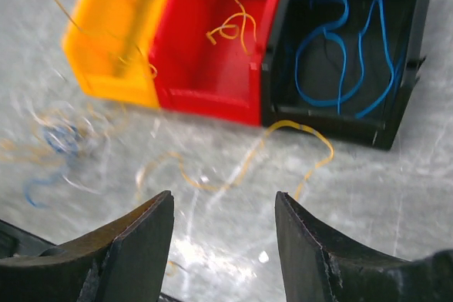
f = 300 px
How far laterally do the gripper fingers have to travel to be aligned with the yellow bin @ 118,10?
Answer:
152 millimeters left
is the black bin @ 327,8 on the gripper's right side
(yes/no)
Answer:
yes
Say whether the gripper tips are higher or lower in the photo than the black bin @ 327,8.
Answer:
lower
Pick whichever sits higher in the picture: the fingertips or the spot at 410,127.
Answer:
the spot at 410,127
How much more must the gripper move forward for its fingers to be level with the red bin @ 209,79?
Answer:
228 millimeters
